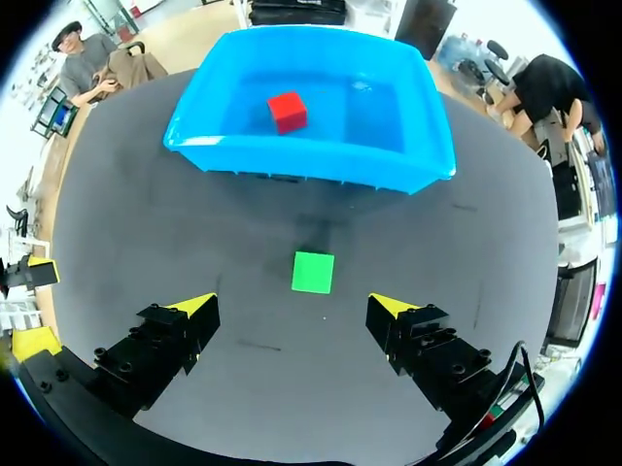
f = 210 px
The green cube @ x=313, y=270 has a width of 3.1 cm.
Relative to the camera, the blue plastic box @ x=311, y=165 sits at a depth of 15.6 cm.
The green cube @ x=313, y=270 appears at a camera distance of 15.1 cm.
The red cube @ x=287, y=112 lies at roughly 16.7 cm from the camera.
